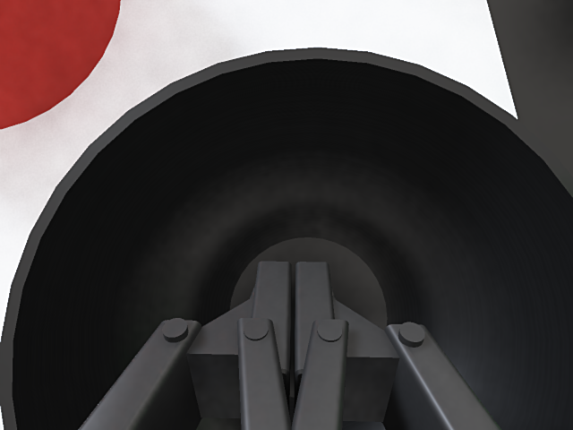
what is distance of the spot at pixel (481, 250) to the camera
In cm, please. Number only.

12

camera to the bowl at (295, 188) distance pls
In cm, please. Number only.

14

From the camera, how far is the spot at pixel (107, 113)? In cm, please. Number only.

15

Between the spot at pixel (78, 60) and the spot at pixel (121, 174), which is nearer the lens?

spot at pixel (121, 174)

how about the spot at pixel (372, 288), is it farther than 6.5cm from the camera
Return a boolean.

true

Distance of the spot at pixel (34, 112) from the lens? In cm, please. Number only.

15

